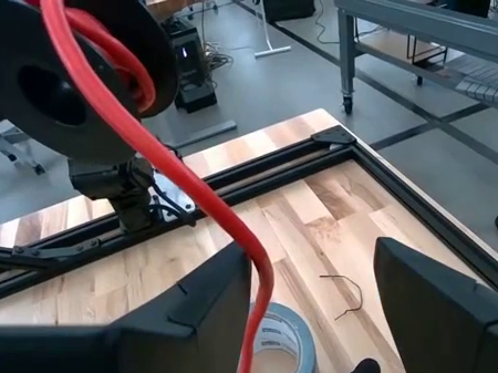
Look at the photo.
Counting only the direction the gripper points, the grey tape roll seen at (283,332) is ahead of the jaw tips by 8 inches.
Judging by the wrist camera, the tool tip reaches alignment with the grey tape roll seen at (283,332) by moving down.
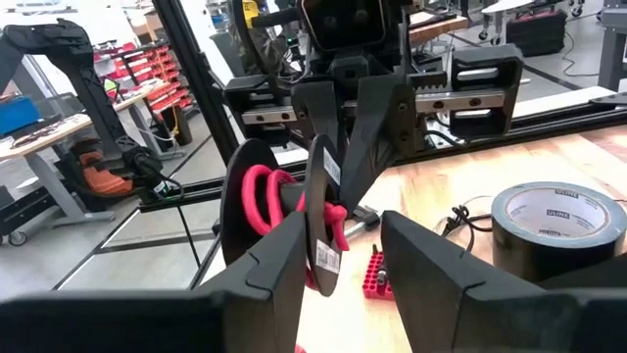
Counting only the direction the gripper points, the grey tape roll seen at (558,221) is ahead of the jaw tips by 8 inches.
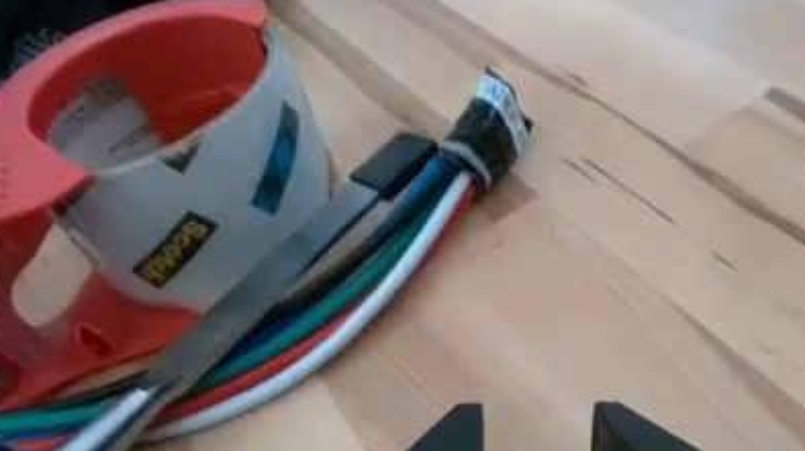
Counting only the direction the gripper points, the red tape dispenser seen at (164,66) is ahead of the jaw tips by 5 inches.
